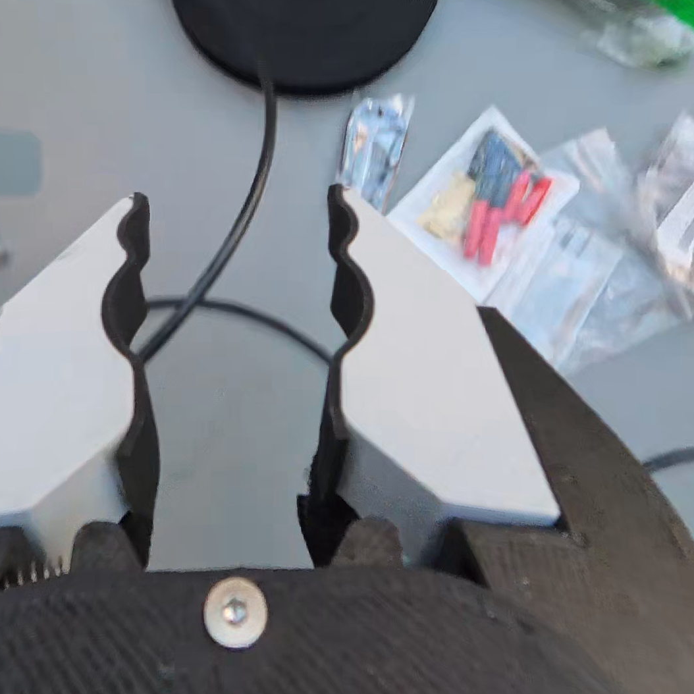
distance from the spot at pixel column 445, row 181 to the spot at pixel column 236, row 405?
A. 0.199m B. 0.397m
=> A
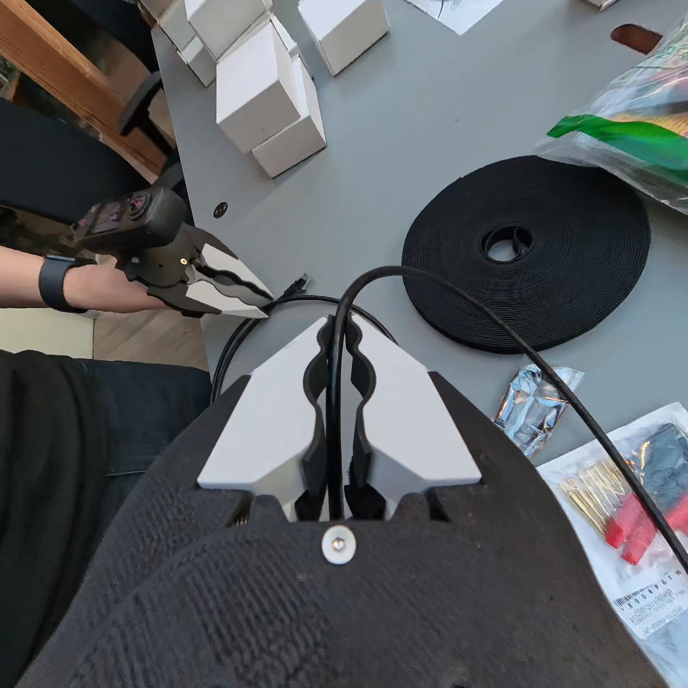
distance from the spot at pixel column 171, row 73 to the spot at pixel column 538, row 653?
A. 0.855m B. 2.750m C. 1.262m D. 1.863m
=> C
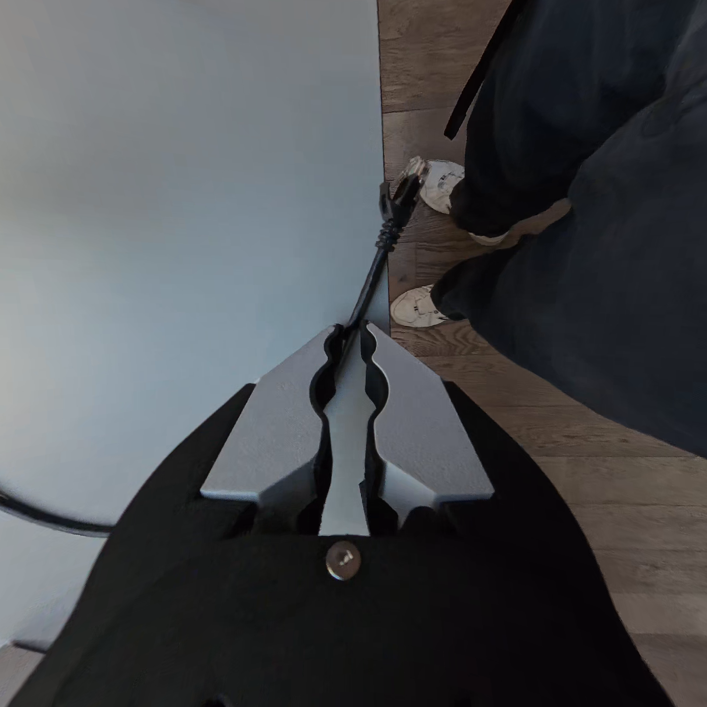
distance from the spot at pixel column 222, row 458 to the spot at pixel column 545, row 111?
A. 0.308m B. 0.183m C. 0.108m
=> A
